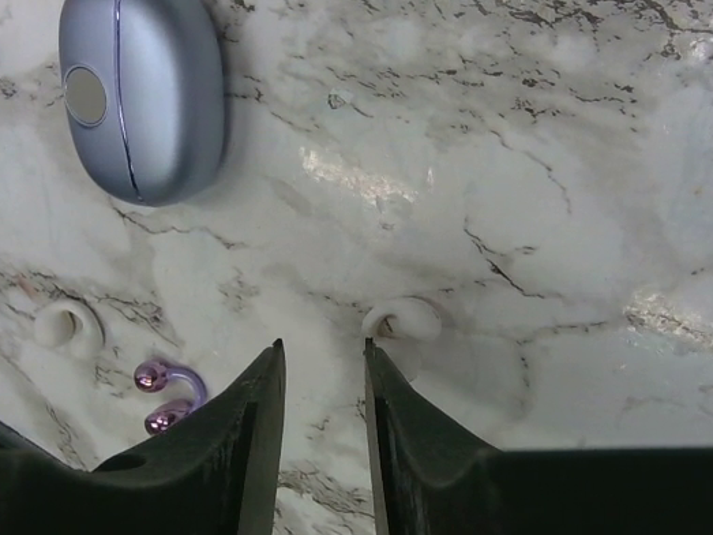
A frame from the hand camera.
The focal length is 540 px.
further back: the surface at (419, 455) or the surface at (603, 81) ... The surface at (603, 81)
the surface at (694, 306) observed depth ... 13.7 cm
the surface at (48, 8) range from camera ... 17.2 cm
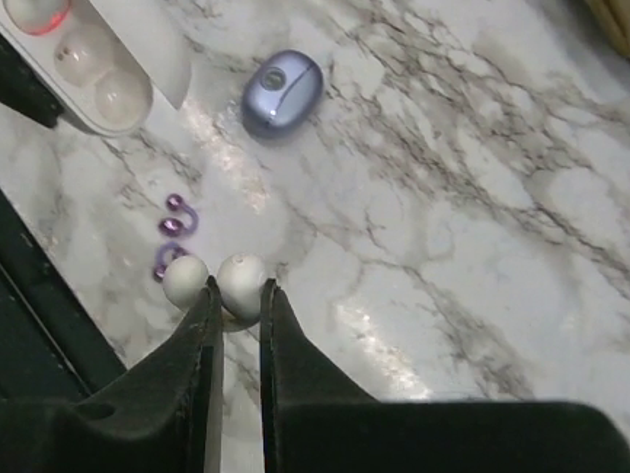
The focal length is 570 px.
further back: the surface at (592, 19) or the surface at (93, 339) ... The surface at (592, 19)
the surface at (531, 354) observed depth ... 41.8 cm
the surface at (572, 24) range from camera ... 45.1 cm
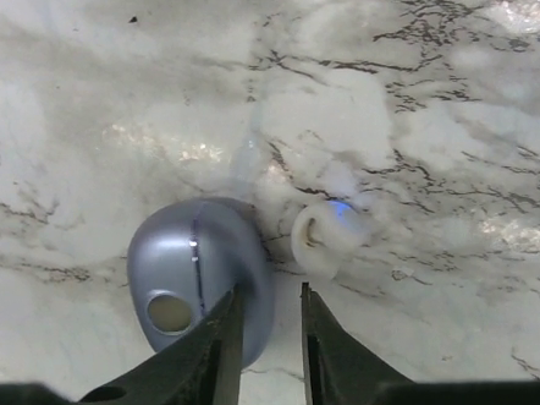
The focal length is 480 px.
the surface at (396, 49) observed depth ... 13.9 cm
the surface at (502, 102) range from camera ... 13.7 cm
